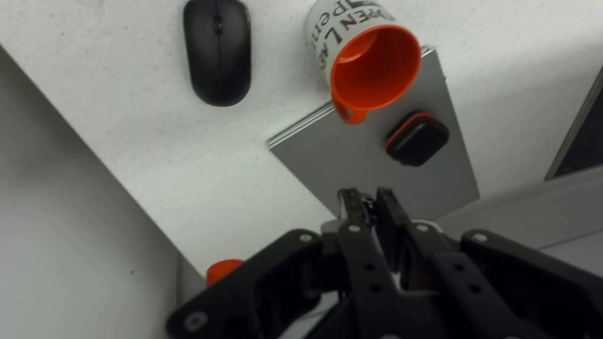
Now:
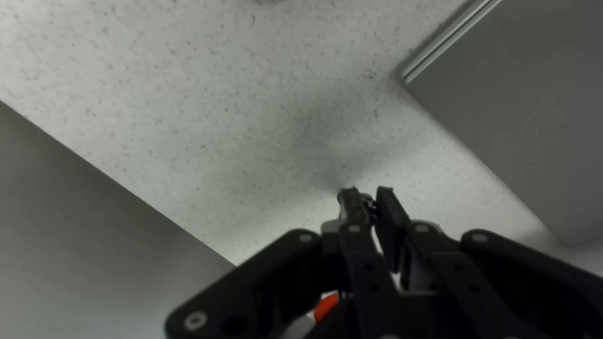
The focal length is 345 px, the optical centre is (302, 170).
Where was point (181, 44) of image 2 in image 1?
[165, 111]
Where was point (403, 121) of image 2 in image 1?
[270, 163]
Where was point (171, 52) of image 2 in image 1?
[160, 114]
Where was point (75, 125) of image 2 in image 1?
[98, 136]
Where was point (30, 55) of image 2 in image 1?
[91, 104]
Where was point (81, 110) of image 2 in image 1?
[104, 130]
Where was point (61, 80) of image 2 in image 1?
[101, 116]
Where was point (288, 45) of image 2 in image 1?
[216, 120]
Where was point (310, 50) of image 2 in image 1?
[226, 124]
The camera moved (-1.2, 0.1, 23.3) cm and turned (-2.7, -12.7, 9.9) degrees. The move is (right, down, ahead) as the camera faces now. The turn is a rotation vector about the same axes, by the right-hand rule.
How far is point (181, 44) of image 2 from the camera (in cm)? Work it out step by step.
Same point in image 1: (165, 111)
Lens distortion: small
Without the rotation = (165, 111) rotated by (2.7, 12.7, -9.9) degrees = (238, 115)
Disparity in y = 115 - 44 = 71 px
Pixels from centre = 115 - 170 = -55 px
Depth = (focal length * move down - pixels from centre * move ahead) / disparity = (345 * 0.1 - (-55) * 23.3) / 71 = (34.5 - (-1281.5)) / 71 = 1316 / 71 = 18.5 cm
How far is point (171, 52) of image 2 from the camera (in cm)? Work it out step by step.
Same point in image 1: (160, 114)
Lens distortion: small
Without the rotation = (160, 114) rotated by (2.7, 12.7, -9.9) degrees = (234, 119)
Disparity in y = 119 - 52 = 67 px
Pixels from centre = 119 - 170 = -51 px
Depth = (focal length * move down - pixels from centre * move ahead) / disparity = (345 * 0.1 - (-51) * 23.3) / 67 = (34.5 - (-1188.3)) / 67 = 1222.8 / 67 = 18.3 cm
